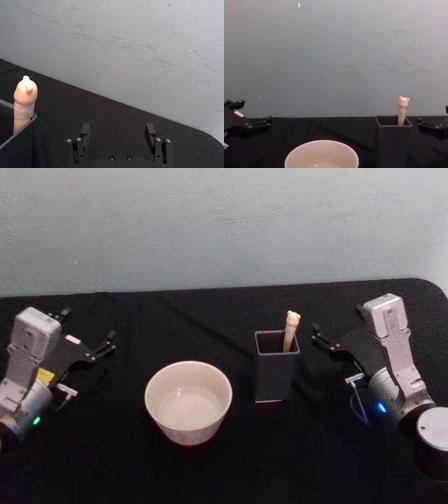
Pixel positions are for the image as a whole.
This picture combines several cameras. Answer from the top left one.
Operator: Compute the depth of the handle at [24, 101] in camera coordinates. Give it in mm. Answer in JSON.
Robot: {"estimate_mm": 114}
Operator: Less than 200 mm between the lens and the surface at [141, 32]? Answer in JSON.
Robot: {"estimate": false}
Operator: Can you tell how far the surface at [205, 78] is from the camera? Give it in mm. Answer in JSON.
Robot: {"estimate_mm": 353}
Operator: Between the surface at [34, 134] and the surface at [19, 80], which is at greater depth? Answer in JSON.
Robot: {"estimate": "surface at [19, 80]"}
